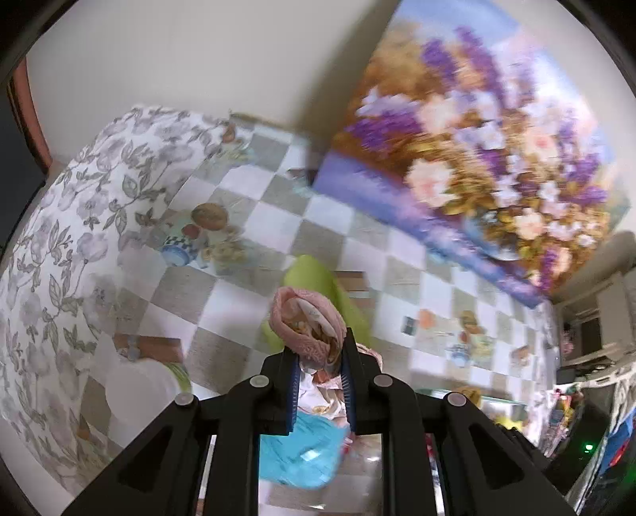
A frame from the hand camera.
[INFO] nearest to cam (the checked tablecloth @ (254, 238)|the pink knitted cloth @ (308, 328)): pink knitted cloth
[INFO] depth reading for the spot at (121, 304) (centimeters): 22
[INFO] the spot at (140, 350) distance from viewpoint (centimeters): 21
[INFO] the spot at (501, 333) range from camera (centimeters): 36
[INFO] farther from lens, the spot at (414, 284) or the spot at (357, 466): spot at (414, 284)
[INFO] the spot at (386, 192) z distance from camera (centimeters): 33
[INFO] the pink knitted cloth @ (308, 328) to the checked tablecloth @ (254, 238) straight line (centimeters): 21
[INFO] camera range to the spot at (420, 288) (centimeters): 34
